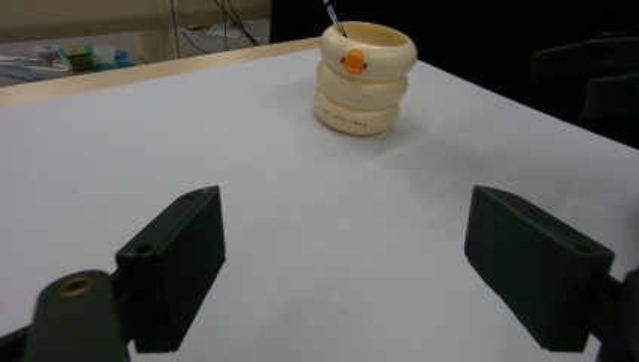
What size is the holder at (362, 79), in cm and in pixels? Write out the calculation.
Actual size ≈ 13.3 cm
Edges: (355, 135), (372, 23)
Size in the image = sqrt((372 - 355)^2 + (135 - 23)^2) = 113 px
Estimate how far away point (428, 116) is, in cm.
43.3
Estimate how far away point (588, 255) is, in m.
0.07
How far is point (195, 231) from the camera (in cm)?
6.6
